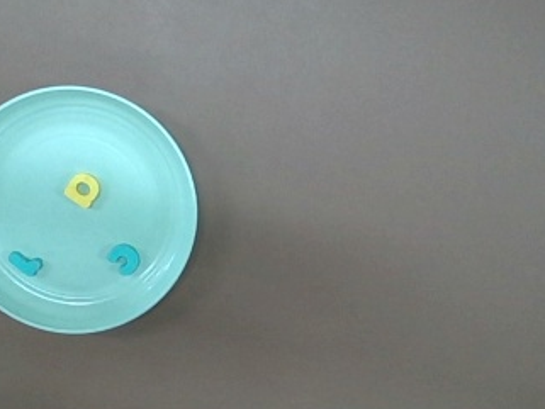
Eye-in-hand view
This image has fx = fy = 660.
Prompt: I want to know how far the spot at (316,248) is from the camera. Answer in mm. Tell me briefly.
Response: Looks like 558 millimeters.

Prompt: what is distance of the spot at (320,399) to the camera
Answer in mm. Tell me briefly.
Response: 581 millimeters, roughly.

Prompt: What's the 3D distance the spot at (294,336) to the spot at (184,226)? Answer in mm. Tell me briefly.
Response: Looks like 138 millimeters.

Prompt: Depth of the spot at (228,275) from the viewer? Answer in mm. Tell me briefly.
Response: 551 millimeters or so.

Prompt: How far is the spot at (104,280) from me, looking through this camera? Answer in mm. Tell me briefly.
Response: 529 millimeters or so.

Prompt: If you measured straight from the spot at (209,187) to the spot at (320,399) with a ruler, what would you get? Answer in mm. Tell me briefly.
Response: They're about 208 millimeters apart.

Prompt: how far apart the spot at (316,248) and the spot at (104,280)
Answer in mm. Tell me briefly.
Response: Around 177 millimeters.

